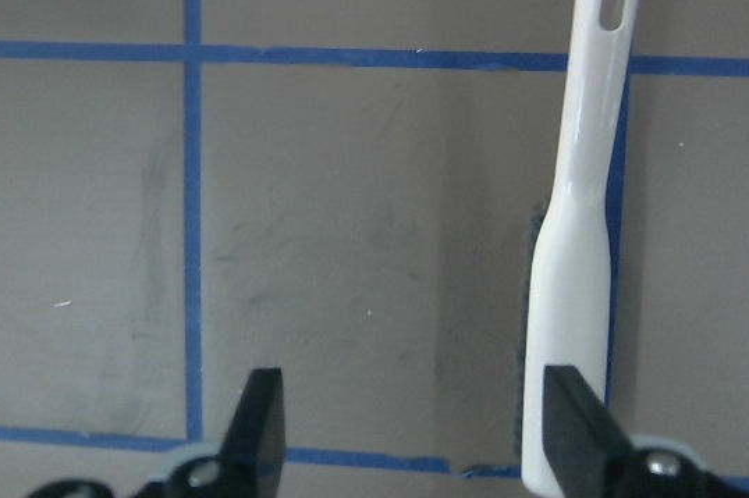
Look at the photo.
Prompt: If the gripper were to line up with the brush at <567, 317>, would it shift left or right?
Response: Relative to the gripper, the brush at <567, 317> is on the right.

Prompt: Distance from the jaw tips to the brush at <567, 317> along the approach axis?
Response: The forward offset of the brush at <567, 317> from the gripper's fingertips along the approach axis is 146 mm.

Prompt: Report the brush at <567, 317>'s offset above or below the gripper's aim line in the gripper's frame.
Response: The up/down offset of the brush at <567, 317> from the tool axis, in the gripper's own frame, is 30 mm down.

